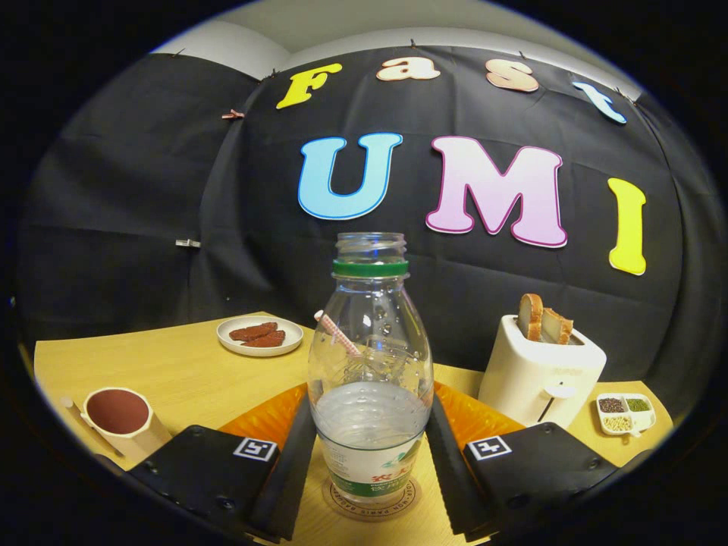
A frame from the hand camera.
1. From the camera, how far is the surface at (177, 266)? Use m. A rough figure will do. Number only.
0.82
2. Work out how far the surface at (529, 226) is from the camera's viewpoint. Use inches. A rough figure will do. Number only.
19
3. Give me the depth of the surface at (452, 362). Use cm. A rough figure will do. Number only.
56
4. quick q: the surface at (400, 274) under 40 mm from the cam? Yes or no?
No
